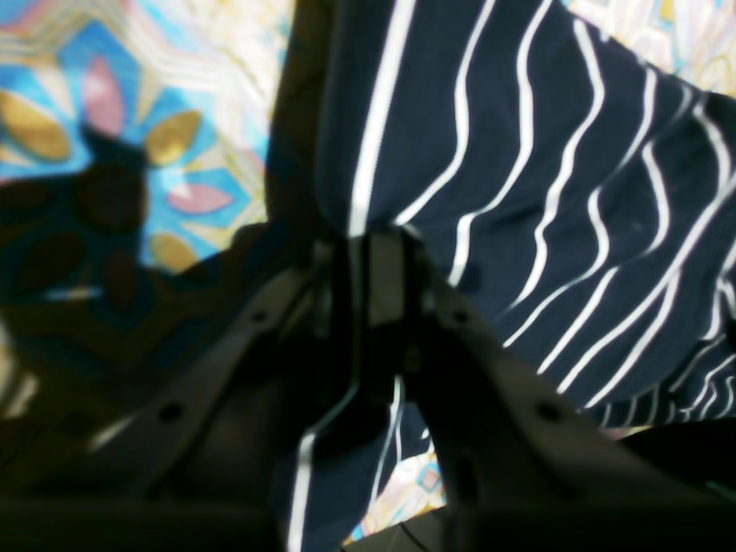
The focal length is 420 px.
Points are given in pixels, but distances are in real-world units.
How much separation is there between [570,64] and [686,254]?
0.142 metres

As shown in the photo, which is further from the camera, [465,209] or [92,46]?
[465,209]

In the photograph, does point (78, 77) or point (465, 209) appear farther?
point (465, 209)

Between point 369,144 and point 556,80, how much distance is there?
8.2 centimetres

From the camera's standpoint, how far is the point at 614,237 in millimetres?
191

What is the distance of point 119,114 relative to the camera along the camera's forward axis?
10.2 cm

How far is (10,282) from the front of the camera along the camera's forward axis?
10.2 centimetres

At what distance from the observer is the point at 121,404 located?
0.121 m

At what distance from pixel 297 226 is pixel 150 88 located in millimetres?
52

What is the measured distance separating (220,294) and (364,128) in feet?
0.211

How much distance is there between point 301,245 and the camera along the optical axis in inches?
5.22

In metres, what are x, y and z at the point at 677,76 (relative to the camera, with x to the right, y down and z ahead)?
(0.147, -0.095, 0.196)

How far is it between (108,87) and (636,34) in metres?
0.201

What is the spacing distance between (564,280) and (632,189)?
0.177 ft

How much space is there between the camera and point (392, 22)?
0.381 ft

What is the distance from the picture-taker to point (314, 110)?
0.121 m

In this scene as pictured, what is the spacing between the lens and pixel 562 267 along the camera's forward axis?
181mm

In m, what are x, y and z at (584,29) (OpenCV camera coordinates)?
(0.079, -0.090, 0.152)

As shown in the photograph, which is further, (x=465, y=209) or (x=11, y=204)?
(x=465, y=209)

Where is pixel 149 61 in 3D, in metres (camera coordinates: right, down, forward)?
(-0.053, -0.052, 0.102)

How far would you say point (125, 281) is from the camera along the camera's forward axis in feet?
0.372
